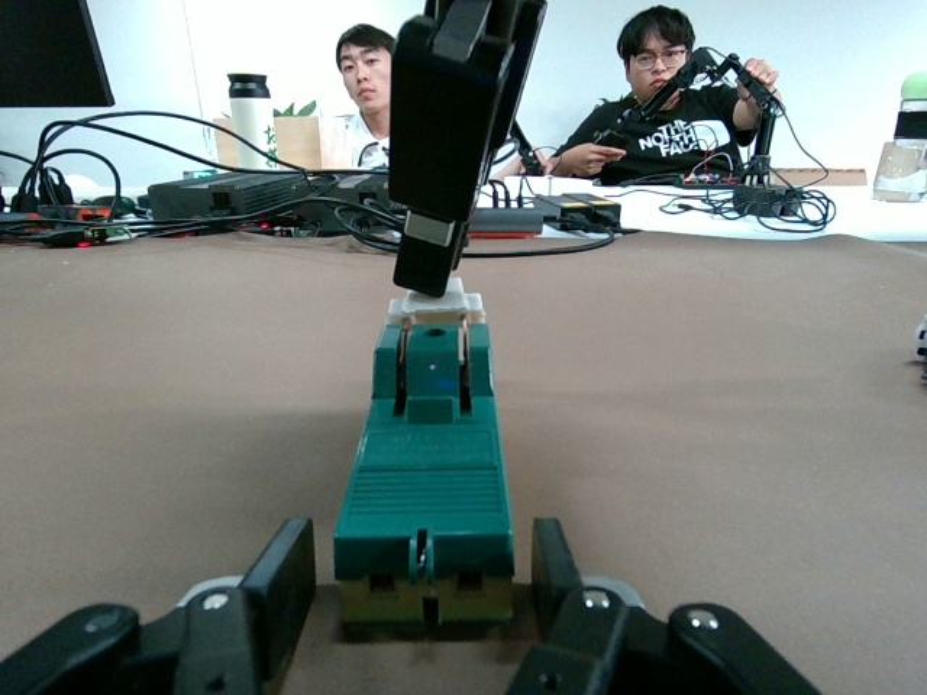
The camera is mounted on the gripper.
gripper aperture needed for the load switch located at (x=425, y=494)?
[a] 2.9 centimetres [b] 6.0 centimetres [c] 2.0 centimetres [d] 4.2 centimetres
d
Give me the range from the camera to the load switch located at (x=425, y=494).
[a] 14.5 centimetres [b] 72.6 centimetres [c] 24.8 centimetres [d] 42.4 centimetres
a
